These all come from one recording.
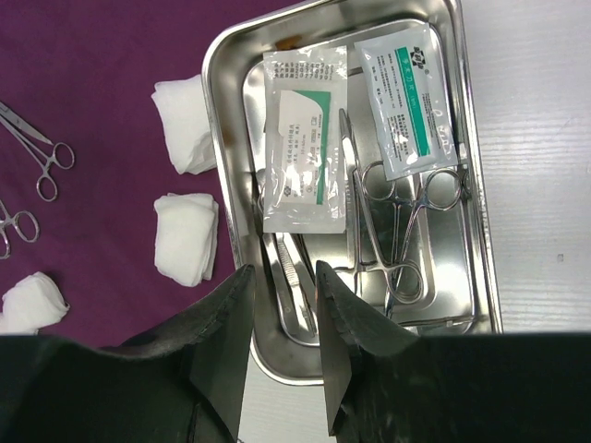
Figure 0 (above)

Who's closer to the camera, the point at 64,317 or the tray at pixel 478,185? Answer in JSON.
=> {"estimate": "tray at pixel 478,185"}
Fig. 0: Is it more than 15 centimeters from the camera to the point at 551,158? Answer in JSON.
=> {"estimate": true}
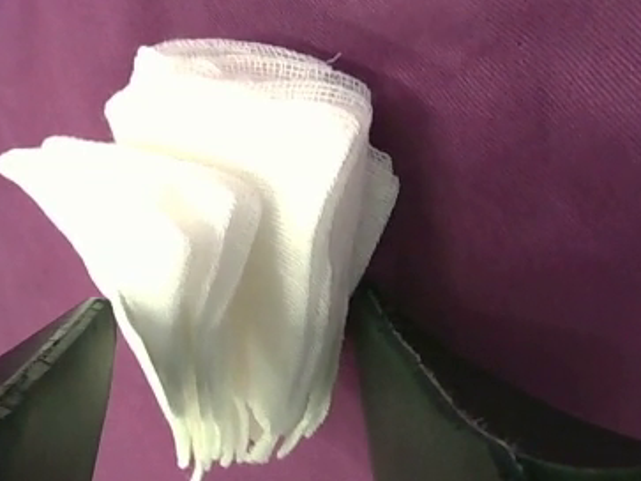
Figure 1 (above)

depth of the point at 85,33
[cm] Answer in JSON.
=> {"estimate_cm": 17.5}
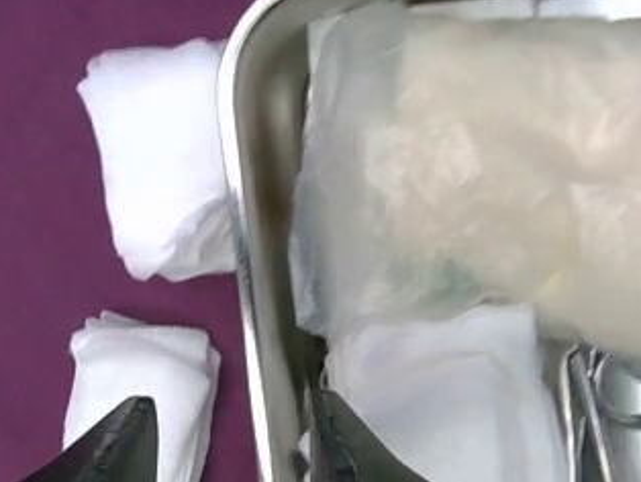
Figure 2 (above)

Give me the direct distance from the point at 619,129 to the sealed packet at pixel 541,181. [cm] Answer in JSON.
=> {"estimate_cm": 1.9}
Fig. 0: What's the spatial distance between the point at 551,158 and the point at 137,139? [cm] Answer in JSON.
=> {"estimate_cm": 31.5}
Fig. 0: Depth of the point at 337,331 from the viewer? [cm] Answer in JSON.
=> {"estimate_cm": 8.0}
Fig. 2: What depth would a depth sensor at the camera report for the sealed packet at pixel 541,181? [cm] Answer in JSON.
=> {"estimate_cm": 18.8}
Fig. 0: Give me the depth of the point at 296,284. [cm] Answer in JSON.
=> {"estimate_cm": 27.8}
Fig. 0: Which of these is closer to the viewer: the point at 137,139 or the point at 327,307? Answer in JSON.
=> {"estimate": "point at 327,307"}
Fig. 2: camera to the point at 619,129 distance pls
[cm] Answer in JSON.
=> {"estimate_cm": 18.5}
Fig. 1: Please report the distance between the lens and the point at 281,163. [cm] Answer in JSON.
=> {"estimate_cm": 11.5}
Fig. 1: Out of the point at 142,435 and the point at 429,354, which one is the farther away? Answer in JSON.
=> {"estimate": "point at 142,435"}
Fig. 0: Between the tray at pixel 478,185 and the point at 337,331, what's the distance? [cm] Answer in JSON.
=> {"estimate_cm": 15.4}
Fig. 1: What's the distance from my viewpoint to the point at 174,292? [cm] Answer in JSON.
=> {"estimate_cm": 11.5}
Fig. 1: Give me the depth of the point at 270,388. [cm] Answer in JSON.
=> {"estimate_cm": 12.9}
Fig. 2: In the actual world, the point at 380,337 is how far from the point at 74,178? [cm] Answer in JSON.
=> {"estimate_cm": 13.7}
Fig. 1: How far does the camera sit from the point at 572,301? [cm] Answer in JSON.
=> {"estimate_cm": 11.4}
